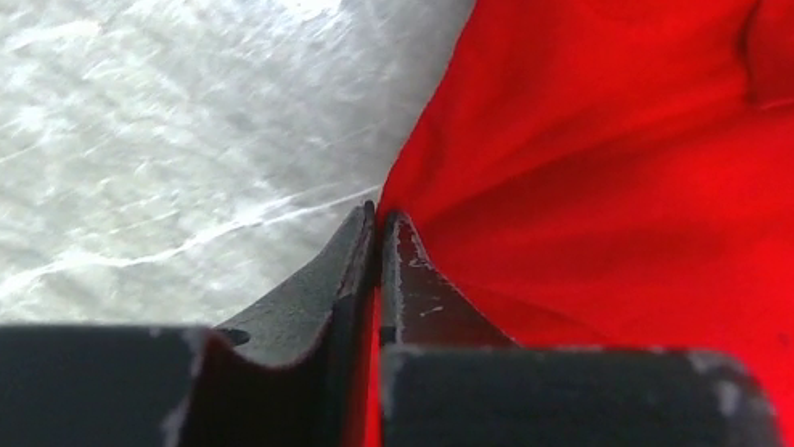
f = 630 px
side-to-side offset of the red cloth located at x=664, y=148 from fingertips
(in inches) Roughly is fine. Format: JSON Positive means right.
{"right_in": 3}

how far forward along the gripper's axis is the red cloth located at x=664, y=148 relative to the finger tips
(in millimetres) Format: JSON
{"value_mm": 19}

